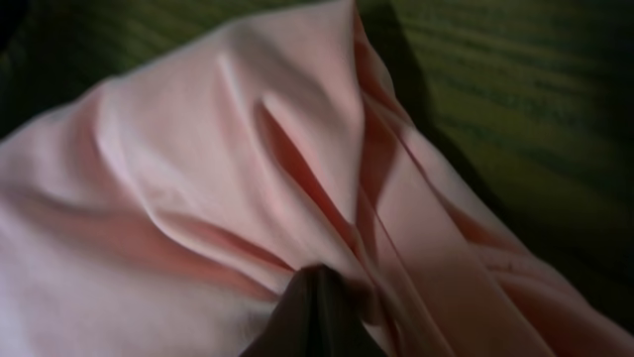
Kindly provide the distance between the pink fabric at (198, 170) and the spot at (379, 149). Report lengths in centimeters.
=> 6.6 cm
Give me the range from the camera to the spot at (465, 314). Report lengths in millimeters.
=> 86 mm
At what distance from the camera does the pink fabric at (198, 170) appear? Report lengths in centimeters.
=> 11.9 cm
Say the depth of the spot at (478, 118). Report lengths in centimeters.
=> 9.9 cm
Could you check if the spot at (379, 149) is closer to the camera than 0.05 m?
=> no
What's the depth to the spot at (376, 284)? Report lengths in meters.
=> 0.093 m
